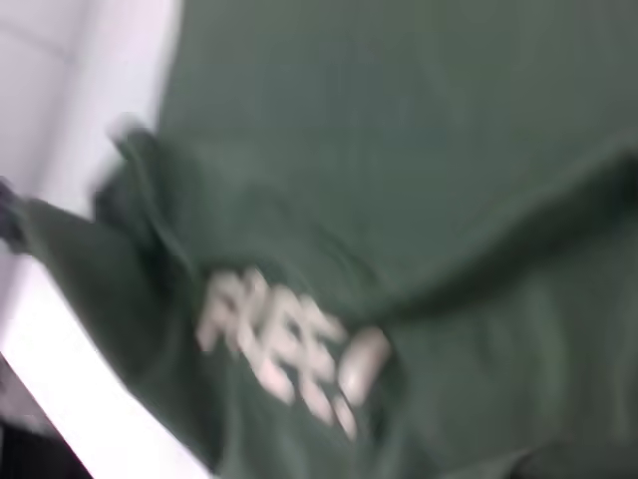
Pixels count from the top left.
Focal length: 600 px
what depth is the point at (93,34) at
[centimeters]
I'd say 85.8 centimeters.

If you measured straight from the point at (448,234) to the point at (399,166) with a ruler, what would you get in centimeters?
About 5.5 centimeters, straight-line.

What's the distance to the point at (301,174) from the camera position in centimeters?
Looks like 38.2 centimeters.

The point at (23,107) further away than the point at (448,234)? True or false?
True

Which has the larger distance to the camera, the point at (410,228) or the point at (66,40)?
The point at (66,40) is farther.

Using depth, how far is the point at (66,40) from the point at (93,34) in centimeters?
About 4.4 centimeters.

What's the z-distance of the point at (399,166) from the camera in centimeters?
Looks like 31.9 centimeters.

Say how far the point at (301,174) is from the point at (410,228). [centimeters]
It's about 10.6 centimeters.

